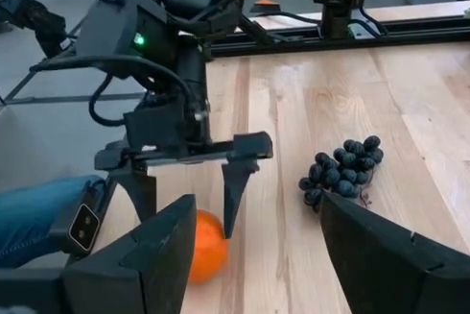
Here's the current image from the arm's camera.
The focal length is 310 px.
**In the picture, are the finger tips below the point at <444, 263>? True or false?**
False

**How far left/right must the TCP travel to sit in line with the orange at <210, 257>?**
Left: 1 inch

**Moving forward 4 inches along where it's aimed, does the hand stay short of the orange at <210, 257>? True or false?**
True

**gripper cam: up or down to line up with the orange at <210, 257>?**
Down

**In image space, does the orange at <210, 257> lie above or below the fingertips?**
Below

